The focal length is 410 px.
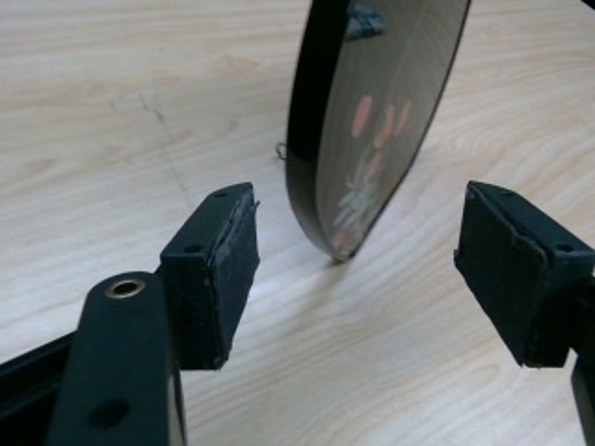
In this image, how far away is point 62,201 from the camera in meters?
0.240

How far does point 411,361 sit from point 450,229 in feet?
0.333

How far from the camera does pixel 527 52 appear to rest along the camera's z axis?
442 mm

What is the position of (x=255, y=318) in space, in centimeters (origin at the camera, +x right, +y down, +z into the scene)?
(-2.2, 5.1, 21.7)

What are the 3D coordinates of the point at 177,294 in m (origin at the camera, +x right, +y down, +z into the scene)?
(-0.023, 0.014, 0.079)

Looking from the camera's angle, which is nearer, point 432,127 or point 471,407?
point 471,407

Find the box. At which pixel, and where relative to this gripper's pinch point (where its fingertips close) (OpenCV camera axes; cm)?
(367, 112), offset (1.4, -3.9, 5.1)

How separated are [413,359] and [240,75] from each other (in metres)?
0.252

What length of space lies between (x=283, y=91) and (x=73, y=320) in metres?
0.220

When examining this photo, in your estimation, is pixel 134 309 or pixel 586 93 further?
pixel 586 93

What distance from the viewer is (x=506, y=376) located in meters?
0.218

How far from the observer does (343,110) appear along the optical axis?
13.7 cm

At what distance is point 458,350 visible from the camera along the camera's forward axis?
0.223 meters

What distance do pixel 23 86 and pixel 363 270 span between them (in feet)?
0.845

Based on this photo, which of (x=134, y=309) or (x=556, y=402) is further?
(x=556, y=402)

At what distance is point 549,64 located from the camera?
436 mm

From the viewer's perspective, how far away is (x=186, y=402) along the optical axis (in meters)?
0.188

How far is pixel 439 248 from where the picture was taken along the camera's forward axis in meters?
0.262
